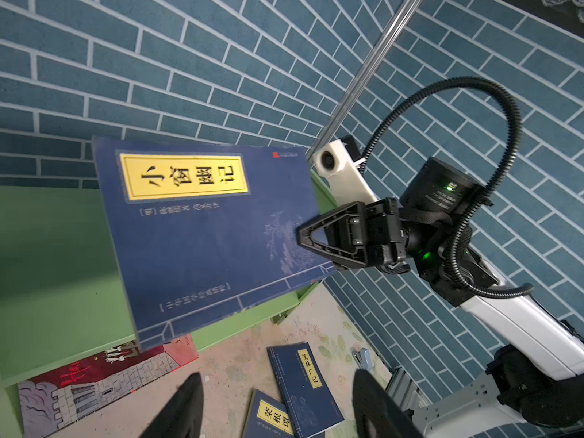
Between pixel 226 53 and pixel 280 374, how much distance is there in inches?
26.14

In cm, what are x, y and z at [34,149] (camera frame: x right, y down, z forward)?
(-44.0, -11.2, 40.5)

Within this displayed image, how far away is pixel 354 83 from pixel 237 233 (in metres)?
0.806

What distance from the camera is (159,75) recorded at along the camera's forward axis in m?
0.458

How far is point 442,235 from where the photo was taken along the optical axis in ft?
0.965

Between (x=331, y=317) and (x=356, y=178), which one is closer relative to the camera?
(x=356, y=178)

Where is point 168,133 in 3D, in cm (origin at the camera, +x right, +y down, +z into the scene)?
(-27.5, -17.5, 54.2)

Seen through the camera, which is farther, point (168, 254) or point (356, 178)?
point (356, 178)

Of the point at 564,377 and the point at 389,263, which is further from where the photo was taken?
the point at 564,377

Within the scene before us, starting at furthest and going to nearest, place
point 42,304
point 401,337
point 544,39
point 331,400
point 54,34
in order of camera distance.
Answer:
point 401,337 > point 544,39 > point 331,400 > point 54,34 > point 42,304

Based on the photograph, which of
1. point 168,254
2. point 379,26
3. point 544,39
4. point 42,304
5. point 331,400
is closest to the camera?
point 168,254

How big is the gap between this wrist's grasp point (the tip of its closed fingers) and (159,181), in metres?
0.143

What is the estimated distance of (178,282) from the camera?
15.4 cm

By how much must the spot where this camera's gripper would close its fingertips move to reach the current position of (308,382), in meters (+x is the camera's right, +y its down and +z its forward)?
(0.048, 0.317, 0.490)

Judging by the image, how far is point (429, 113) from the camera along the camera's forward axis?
0.747 m

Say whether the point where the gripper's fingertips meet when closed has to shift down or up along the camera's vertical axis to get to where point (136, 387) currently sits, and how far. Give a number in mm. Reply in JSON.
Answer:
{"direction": "down", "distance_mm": 152}

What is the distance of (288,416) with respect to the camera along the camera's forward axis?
503 millimetres

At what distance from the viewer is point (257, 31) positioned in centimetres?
52.6

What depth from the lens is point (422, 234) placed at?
0.999 feet

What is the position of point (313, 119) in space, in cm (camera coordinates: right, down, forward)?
(6.7, -30.2, 84.6)

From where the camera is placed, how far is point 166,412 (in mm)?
66

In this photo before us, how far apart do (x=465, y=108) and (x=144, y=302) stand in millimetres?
836

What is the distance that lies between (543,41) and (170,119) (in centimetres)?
82.7

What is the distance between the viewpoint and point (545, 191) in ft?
2.025

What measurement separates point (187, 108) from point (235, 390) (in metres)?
0.572

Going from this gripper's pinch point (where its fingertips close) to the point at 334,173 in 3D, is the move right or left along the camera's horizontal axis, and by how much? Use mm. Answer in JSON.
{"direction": "right", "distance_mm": 53}

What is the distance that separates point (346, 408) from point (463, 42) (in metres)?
0.927
